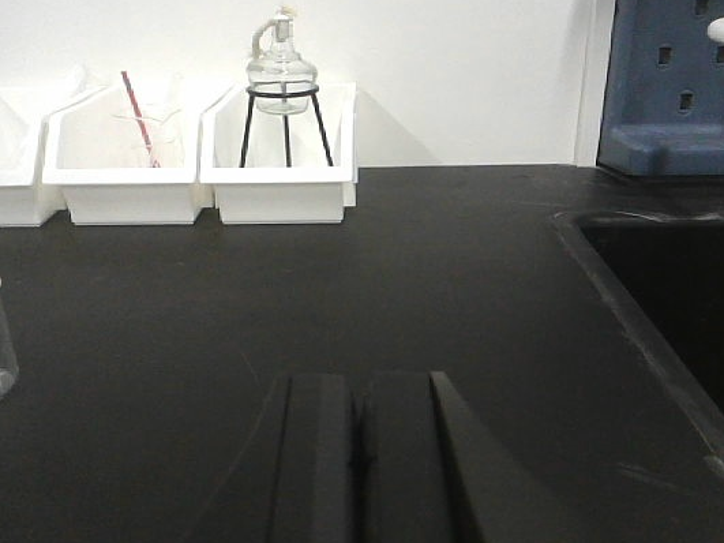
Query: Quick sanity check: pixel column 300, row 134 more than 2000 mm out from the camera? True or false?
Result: False.
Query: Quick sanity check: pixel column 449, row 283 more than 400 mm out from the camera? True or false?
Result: True.
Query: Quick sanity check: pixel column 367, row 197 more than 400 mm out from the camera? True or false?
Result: True.
